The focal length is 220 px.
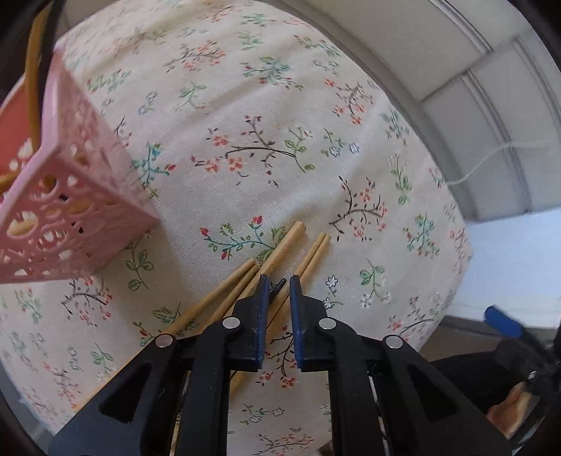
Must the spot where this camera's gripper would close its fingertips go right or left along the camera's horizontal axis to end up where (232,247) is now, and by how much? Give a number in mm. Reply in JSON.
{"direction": "left", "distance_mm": 28}

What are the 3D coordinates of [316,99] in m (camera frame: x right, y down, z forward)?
(0.030, -0.109, 0.157)

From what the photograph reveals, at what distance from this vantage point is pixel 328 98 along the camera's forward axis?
160 mm

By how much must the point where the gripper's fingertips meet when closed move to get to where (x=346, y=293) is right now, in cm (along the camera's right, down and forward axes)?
(4.7, 1.1, 1.3)

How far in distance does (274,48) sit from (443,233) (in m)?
0.25

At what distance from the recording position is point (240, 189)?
0.13 m

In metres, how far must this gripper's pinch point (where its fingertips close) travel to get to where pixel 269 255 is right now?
0.02

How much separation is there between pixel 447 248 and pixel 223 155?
0.23 meters

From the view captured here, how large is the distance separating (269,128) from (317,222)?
75 millimetres

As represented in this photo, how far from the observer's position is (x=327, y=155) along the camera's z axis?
0.15m

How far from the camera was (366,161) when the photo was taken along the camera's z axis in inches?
6.30

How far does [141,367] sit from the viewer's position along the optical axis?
46mm

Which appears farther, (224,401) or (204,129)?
(204,129)

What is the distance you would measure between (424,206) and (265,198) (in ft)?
0.50

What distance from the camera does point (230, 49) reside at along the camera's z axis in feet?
0.47

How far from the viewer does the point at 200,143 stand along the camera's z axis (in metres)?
0.13

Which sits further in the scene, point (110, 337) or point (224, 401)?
point (110, 337)

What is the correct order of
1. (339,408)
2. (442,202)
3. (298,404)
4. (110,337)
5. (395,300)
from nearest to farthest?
(339,408)
(110,337)
(298,404)
(395,300)
(442,202)

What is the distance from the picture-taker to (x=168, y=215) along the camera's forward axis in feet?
0.40

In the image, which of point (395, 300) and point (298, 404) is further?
point (395, 300)

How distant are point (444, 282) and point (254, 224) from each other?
7.79 inches

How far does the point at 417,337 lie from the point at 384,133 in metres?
0.19

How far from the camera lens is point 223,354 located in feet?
0.19

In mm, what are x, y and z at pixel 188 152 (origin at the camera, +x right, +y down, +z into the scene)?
(-61, -51, 128)

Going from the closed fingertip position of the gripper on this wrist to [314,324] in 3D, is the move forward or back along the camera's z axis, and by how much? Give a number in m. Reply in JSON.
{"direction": "back", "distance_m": 0.051}

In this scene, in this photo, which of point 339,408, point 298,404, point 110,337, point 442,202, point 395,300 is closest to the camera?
point 339,408

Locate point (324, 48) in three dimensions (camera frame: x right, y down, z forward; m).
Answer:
(0.047, -0.194, 0.169)
